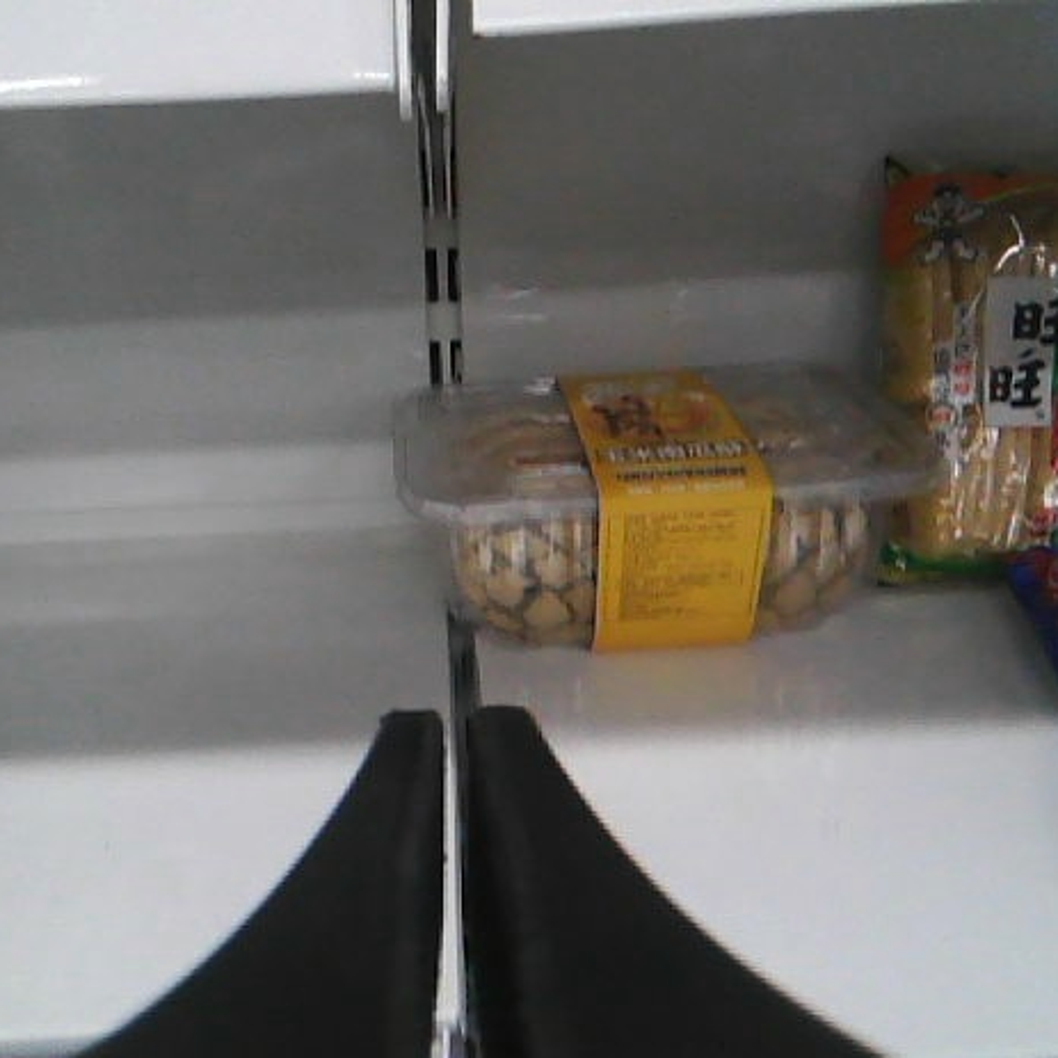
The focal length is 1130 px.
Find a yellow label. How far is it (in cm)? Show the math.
Position in the image: (686, 497)
Endpoints: (600, 516), (772, 492)
Size in pixels = √((772 − 600)² + (516 − 492)²) = 174 px
True size ≈ 7.2 cm
Distance = focal length × true size / size in pixels = 1130 × 7.2 / 174 = 46.8 cm
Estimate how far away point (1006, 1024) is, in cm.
34.2
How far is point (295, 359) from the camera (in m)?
0.619
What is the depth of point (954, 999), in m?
0.351
